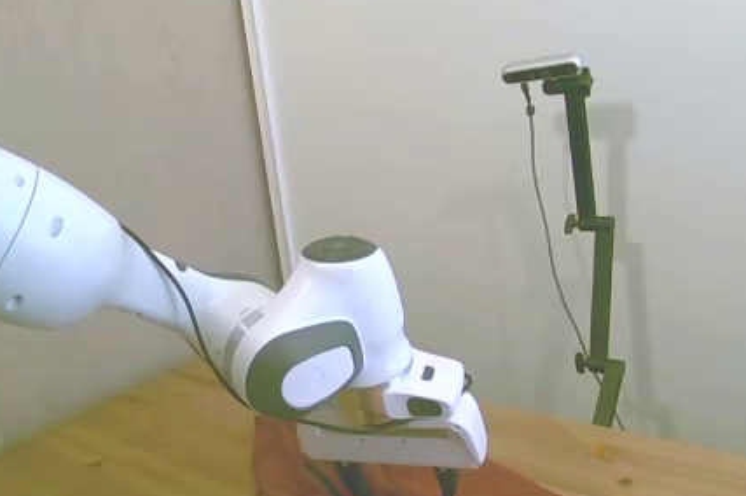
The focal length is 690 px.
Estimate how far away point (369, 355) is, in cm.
63.2
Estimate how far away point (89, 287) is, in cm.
47.5
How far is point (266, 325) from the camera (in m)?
0.592
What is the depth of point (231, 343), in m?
0.611
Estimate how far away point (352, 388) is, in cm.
65.3
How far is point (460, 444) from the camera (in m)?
0.677
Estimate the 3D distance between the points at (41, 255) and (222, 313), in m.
0.226
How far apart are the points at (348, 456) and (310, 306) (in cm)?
22.4
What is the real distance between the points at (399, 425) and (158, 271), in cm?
28.4
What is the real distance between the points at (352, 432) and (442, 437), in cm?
9.7
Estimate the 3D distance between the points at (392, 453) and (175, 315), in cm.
26.6
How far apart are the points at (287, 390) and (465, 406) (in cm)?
19.2
